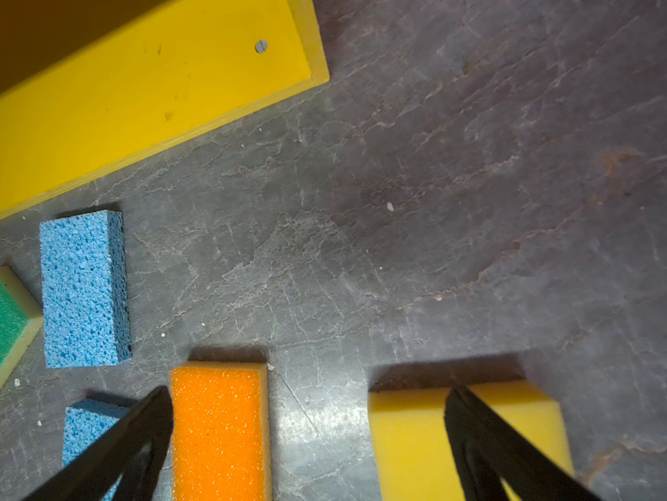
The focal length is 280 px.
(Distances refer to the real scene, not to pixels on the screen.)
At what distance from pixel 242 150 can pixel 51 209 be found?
200mm

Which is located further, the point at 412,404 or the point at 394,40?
the point at 394,40

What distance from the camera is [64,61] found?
224mm

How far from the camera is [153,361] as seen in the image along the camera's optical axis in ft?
0.723

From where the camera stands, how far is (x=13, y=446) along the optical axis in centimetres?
23.8

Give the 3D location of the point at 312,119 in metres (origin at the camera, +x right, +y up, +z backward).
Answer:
(-0.016, 0.092, -0.208)

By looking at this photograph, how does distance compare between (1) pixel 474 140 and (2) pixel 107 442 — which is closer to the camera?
(2) pixel 107 442

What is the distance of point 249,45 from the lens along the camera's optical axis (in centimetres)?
20.2

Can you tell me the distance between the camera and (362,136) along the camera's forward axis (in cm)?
20.3

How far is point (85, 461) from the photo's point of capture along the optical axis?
0.060 metres

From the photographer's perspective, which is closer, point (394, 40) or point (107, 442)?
point (107, 442)

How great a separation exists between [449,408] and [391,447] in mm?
89

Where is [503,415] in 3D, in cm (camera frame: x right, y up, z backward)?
(8.8, -8.1, -16.1)

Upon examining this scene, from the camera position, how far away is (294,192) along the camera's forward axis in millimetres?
208

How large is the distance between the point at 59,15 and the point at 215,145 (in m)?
0.195

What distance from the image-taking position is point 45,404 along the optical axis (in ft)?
0.770

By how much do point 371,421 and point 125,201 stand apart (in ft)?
0.821
